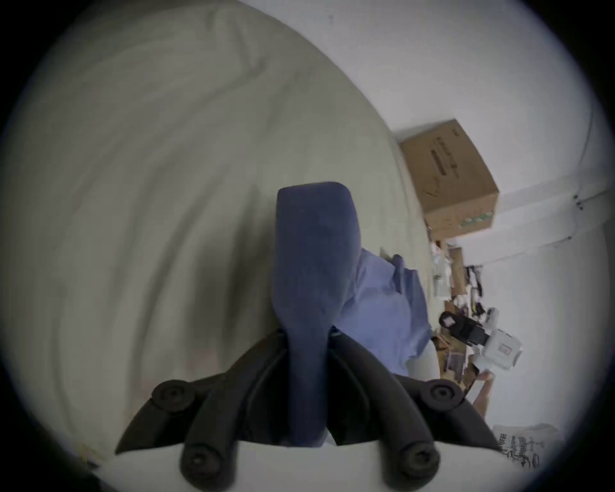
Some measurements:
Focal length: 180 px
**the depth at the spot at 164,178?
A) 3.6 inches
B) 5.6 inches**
A)

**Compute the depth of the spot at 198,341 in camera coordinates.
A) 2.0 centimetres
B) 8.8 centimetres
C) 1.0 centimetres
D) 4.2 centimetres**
B)

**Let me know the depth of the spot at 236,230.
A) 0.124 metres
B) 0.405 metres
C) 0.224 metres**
A)

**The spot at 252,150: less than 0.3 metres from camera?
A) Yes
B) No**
A)

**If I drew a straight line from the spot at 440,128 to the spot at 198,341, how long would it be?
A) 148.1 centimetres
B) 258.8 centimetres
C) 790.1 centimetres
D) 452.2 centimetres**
A)

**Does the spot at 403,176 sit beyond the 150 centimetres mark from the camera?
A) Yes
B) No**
B)

